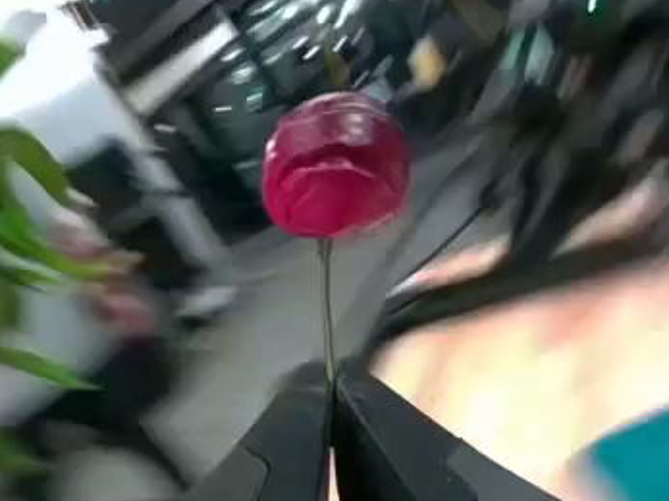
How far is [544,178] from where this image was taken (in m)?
0.472

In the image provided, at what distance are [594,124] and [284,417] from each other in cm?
43.9

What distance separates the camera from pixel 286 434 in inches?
2.97

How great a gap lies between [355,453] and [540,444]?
1.425 feet

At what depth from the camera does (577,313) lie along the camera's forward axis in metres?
0.620

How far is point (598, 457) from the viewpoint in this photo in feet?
1.136

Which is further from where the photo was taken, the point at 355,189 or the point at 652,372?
the point at 652,372

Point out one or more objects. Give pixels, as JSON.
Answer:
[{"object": "red cherry", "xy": [334, 164]}]

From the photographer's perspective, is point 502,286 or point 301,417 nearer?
point 301,417

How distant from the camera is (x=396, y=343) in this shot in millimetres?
763

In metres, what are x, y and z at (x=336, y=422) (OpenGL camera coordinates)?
(0.000, -0.024, -0.086)

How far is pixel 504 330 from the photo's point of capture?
66.2 cm

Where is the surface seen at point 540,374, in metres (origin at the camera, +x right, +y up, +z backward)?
(0.177, -0.109, -0.558)

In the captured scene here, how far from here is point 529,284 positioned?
0.713 metres

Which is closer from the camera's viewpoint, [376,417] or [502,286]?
[376,417]

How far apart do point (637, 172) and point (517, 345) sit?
0.222 metres

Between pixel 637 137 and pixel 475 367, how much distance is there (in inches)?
10.22

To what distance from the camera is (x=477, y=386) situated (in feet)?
1.933
